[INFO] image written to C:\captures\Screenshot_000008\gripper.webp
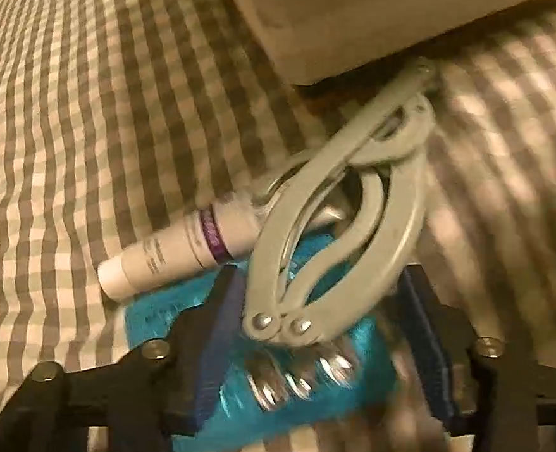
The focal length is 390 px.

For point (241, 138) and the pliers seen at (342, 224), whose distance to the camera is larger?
point (241, 138)

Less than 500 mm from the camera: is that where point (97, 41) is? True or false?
True.

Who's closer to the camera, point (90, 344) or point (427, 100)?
point (427, 100)

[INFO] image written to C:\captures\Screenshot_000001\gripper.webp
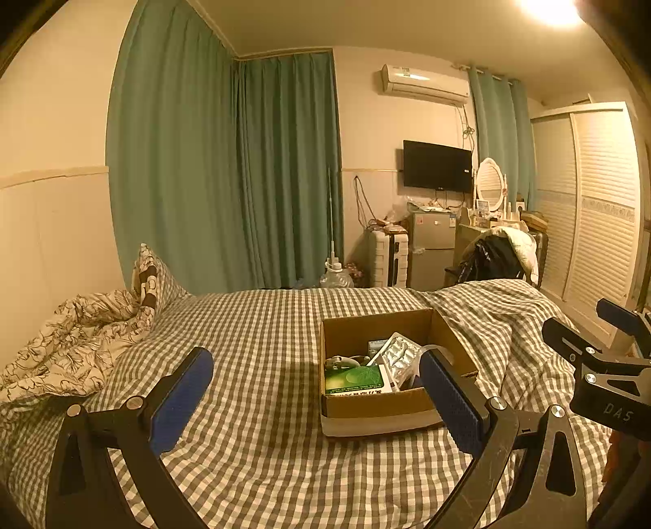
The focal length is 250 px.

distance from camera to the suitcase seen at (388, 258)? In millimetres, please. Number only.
1807

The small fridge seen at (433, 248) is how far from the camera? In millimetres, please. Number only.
1806

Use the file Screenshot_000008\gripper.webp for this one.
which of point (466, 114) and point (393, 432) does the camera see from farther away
point (466, 114)

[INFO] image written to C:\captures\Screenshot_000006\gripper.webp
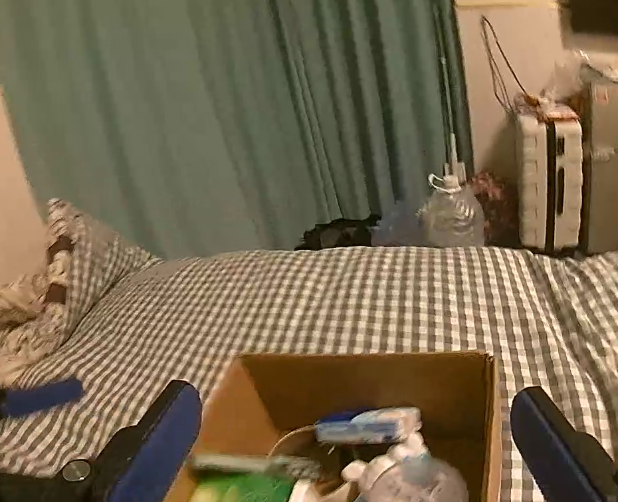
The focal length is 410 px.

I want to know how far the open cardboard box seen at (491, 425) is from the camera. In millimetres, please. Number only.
216

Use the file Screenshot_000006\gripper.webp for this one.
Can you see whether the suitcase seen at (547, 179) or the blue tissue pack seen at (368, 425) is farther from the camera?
suitcase

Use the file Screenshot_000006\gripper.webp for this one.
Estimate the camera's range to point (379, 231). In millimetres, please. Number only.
1844

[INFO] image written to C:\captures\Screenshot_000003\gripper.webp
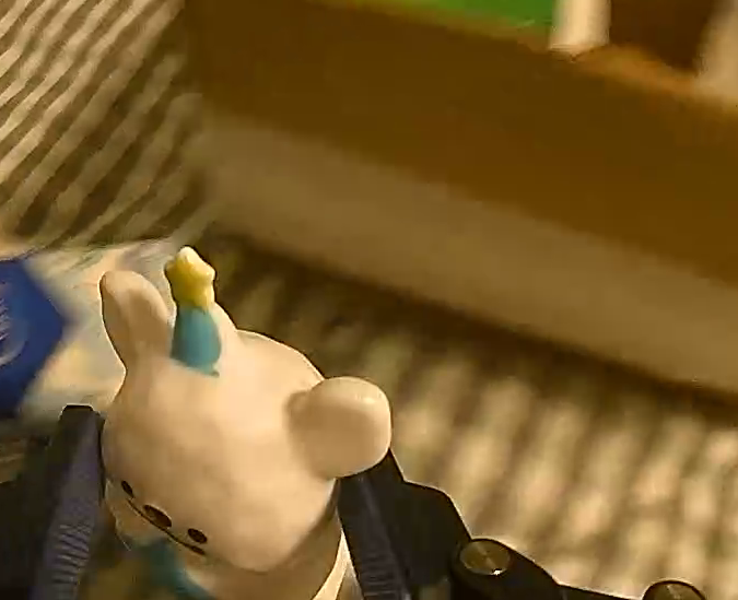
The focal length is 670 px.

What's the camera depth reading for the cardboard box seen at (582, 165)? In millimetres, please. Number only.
132

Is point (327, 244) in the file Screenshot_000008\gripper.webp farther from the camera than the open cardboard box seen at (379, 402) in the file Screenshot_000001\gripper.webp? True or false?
False.

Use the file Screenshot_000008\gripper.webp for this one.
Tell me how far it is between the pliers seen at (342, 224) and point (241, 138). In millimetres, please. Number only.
67

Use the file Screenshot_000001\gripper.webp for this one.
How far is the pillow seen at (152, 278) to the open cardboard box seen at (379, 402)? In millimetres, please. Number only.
586

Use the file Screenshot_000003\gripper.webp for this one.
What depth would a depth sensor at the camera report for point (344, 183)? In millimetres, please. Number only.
160

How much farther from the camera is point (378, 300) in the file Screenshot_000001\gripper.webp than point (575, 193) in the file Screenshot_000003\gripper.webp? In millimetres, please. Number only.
510

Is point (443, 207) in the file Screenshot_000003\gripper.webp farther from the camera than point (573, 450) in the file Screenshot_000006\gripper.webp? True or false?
True.

